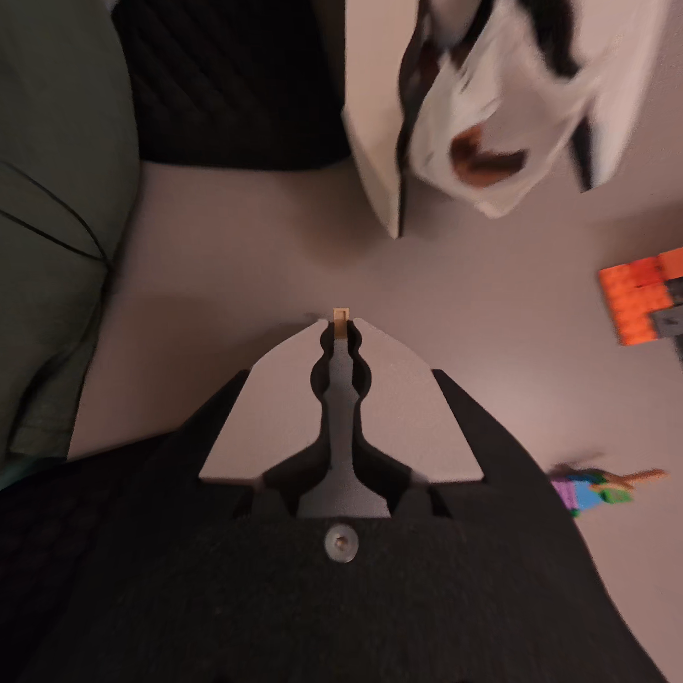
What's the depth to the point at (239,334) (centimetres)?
About 18.3 cm from the camera.
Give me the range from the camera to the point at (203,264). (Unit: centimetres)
It's roughly 18.9 cm from the lens.
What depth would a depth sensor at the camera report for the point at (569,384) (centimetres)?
17.3 cm or so.
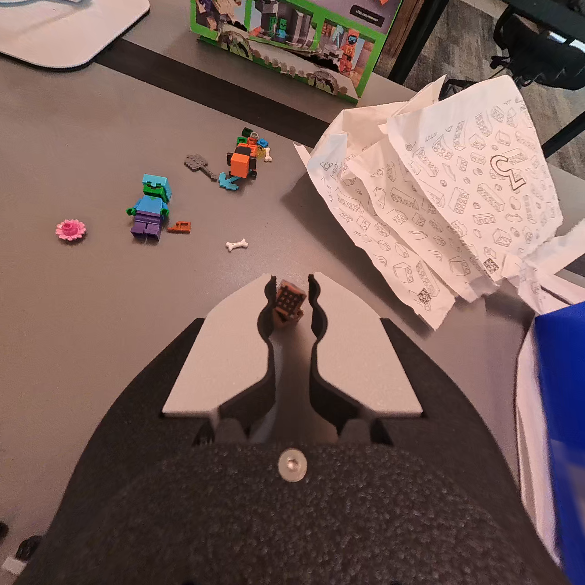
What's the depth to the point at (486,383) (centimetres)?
About 18.7 cm from the camera.
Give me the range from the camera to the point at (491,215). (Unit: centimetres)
It's roughly 21.6 cm from the lens.
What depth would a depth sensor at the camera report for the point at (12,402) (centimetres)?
11.9 cm or so.
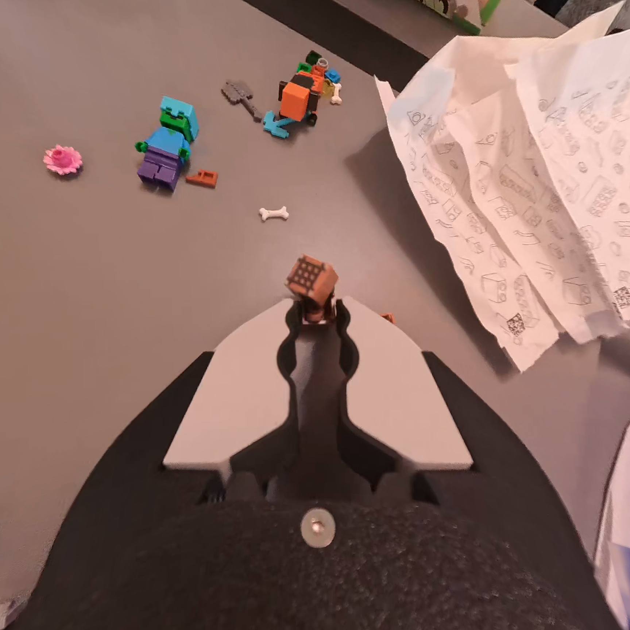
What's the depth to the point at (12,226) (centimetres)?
About 13.5 cm from the camera.
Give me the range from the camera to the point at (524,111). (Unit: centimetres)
It's roughly 16.9 cm from the lens.
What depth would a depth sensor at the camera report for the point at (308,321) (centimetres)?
13.8 cm or so.
